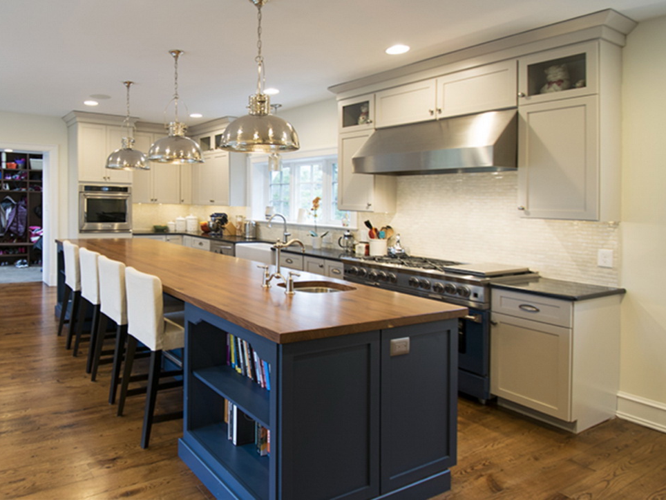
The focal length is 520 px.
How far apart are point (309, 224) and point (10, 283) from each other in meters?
5.21

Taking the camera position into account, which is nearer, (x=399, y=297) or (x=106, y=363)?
(x=399, y=297)

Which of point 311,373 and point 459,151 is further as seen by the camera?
point 459,151

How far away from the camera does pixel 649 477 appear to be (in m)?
2.66

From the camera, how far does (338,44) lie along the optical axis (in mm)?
3948

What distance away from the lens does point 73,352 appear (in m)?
4.58

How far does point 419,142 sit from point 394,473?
8.68 ft

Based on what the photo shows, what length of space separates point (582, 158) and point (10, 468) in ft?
12.0

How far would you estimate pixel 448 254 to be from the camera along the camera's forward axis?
4.58m

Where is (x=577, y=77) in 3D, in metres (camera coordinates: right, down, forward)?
(1.55, -1.09, 3.30)

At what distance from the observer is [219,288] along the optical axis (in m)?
2.92

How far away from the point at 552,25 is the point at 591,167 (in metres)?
0.97

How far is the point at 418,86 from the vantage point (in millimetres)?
4327

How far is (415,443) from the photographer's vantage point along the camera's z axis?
2.33m

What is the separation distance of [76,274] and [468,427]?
11.4ft

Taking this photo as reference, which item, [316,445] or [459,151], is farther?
[459,151]

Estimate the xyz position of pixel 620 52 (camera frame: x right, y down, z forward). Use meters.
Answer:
(1.84, -1.26, 3.35)

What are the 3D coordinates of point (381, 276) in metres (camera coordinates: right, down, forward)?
(0.40, 0.22, 4.34)

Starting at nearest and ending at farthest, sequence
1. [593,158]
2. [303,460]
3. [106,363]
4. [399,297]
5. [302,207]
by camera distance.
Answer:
[303,460] → [399,297] → [593,158] → [106,363] → [302,207]

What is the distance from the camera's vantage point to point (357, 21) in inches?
137

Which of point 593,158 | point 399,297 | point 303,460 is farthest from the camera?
point 593,158

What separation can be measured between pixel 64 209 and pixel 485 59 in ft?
21.6

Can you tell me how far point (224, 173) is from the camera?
7.57 meters
